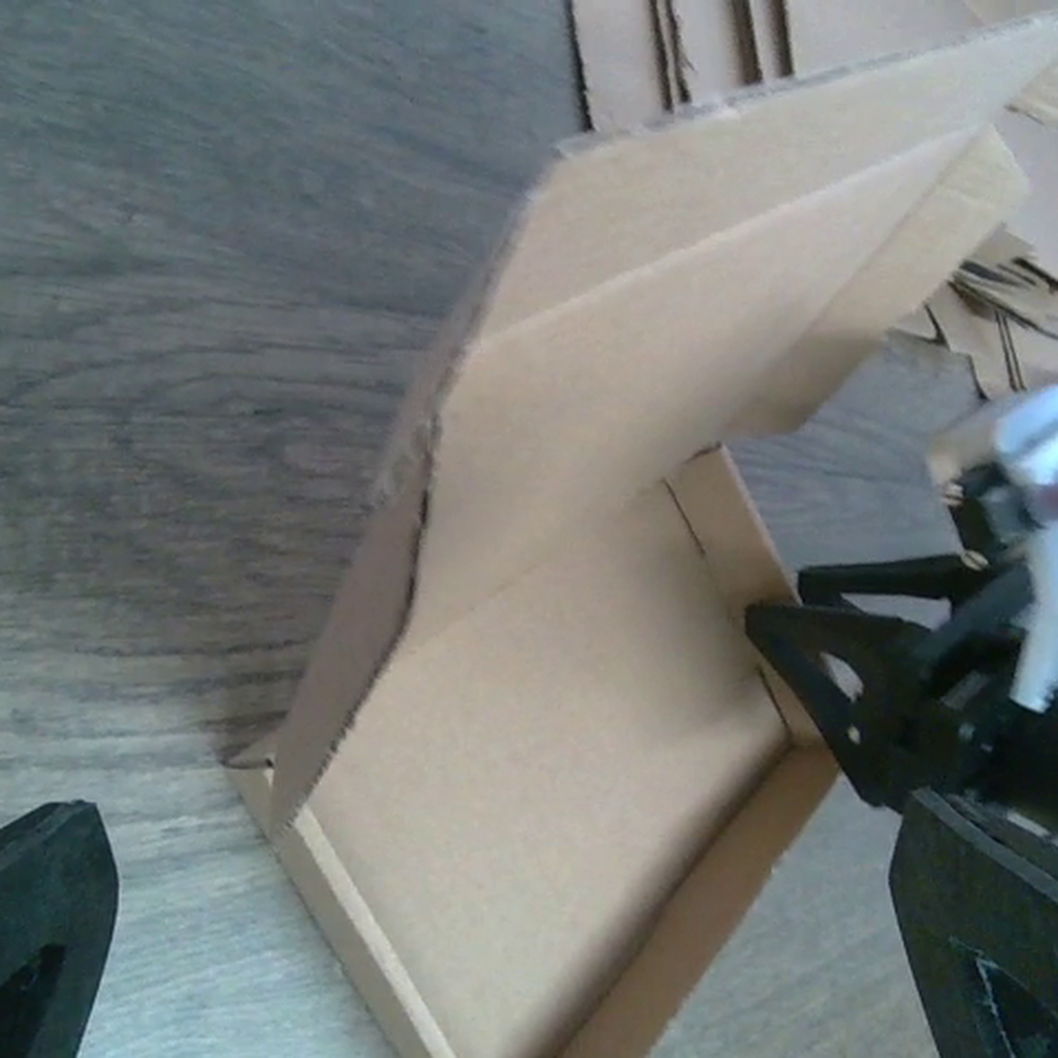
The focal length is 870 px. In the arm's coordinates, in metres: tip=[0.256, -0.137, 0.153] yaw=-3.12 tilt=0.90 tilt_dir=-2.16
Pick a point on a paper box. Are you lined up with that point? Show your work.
Paper box: at (536, 781)
Where the gripper would land, going straight down: (158, 808)
Gap right in the picture ≈ 0.117 m
Gap up in the picture ≈ 0.004 m
Picture right, in the arm's axes = (cos(yaw), sin(yaw)) = (cos(-3.12), sin(-3.12)) = (-1.000, -0.022)
Picture up, in the arm's axes = (-sin(yaw), cos(yaw)) = (0.022, -1.000)
Move = gap right × picture right + gap up × picture up = 0.117 × (-1.000, -0.022) + 0.004 × (0.022, -1.000) = (-0.117, -0.007) m
Target = tip + move = (0.256, -0.137) + (-0.117, -0.007) = (0.139, -0.144) m
Distance to move = √((-0.117)² + (-0.007)²) = 0.117 m
Lined up (within 0.02 m)? 0.117 ≥ 0.02, so no
